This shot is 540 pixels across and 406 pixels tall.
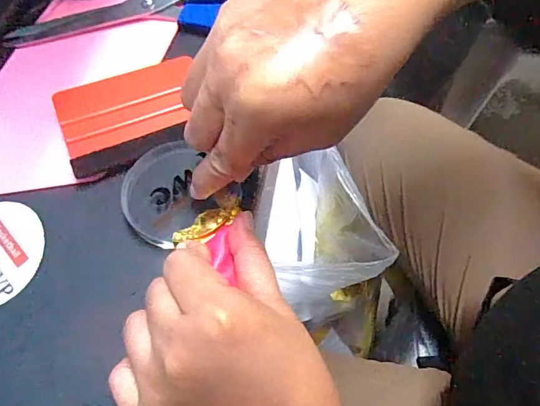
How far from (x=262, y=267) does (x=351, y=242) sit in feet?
0.973

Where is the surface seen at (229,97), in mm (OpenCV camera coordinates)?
(-17, -44, 181)

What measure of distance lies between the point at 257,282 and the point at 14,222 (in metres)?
0.160

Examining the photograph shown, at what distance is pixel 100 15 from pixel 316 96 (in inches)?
10.18

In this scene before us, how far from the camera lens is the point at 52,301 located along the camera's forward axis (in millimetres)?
245

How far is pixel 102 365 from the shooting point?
22.5cm

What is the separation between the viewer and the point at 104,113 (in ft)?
0.963

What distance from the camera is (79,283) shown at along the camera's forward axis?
25.0 centimetres

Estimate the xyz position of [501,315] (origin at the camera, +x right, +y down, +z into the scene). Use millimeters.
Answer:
(192, 93, 364)

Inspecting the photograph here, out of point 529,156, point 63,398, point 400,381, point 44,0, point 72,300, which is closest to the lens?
point 63,398

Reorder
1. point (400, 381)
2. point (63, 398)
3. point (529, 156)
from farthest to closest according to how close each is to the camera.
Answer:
point (529, 156) > point (400, 381) > point (63, 398)

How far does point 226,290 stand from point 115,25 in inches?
10.40

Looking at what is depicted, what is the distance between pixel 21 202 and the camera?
273mm

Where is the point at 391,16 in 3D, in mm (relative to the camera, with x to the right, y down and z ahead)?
(48, -74, 174)

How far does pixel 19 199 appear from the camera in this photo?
27.5cm

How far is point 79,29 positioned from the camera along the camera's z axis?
13.70 inches

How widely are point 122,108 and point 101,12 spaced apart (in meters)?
0.113

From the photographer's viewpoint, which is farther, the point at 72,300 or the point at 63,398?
the point at 72,300

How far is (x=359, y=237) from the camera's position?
0.502m

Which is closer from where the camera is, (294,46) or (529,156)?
(294,46)

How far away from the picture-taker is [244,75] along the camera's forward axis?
0.573 ft

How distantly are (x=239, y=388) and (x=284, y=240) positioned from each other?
1.224 ft

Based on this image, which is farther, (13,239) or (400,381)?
(400,381)
